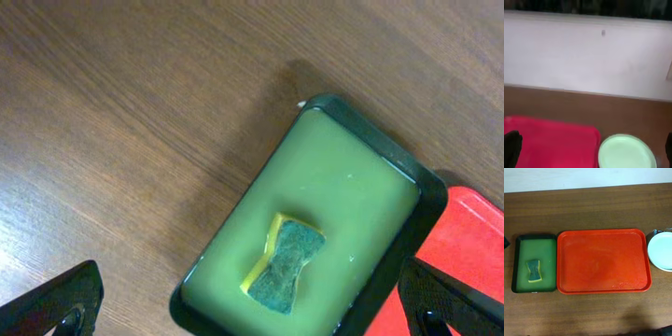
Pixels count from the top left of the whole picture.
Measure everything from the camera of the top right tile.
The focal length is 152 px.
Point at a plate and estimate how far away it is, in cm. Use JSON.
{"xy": [626, 151], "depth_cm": 53.5}
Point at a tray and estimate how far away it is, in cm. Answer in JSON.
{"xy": [545, 137], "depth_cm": 57.7}
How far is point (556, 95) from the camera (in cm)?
82.8
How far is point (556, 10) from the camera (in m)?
0.68
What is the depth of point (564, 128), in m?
0.62
